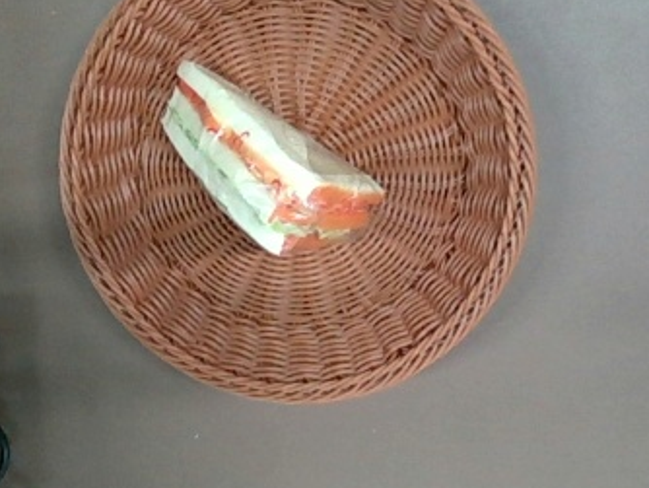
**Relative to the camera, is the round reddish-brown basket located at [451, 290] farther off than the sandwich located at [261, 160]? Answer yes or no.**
Yes

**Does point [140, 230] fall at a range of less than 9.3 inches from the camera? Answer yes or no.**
No

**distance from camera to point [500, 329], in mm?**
535 millimetres

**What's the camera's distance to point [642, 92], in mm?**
497 millimetres

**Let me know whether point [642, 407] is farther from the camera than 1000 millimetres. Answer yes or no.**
No

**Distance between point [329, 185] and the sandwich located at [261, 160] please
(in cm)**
4.0 centimetres

